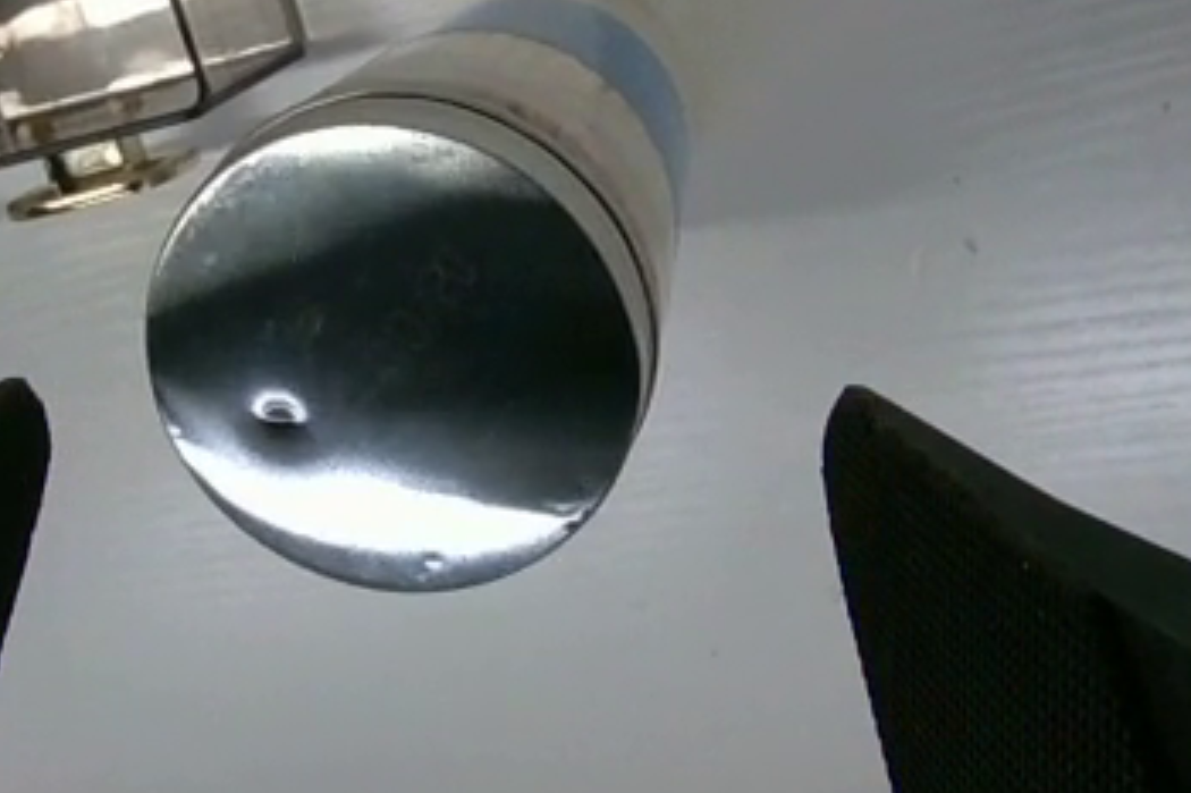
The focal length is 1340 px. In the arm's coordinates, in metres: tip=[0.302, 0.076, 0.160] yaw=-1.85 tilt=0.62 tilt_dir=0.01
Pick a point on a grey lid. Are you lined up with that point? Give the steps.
Grey lid: pixel (403, 342)
Going straight down, the gripper lands at: (432, 406)
Offset right in the image ≈ -0.003 m
Offset up in the image ≈ 0.007 m
Image right, in the arm's axes = (cos(yaw), sin(yaw)) = (cos(-1.85), sin(-1.85)) = (-0.276, -0.961)
Image up, in the arm's axes = (-sin(yaw), cos(yaw)) = (0.961, -0.276)
Move = offset right × image right + offset up × image up = -0.003 × (-0.276, -0.961) + 0.007 × (0.961, -0.276) = (0.008, 0.001) m
Goal = tip + move = (0.302, 0.076) + (0.008, 0.001) = (0.310, 0.077) m
Length of the move = √(0.008² + 0.001²) = 0.008 m
Lined up (within 0.02 m)? 0.008 < 0.02, so yes
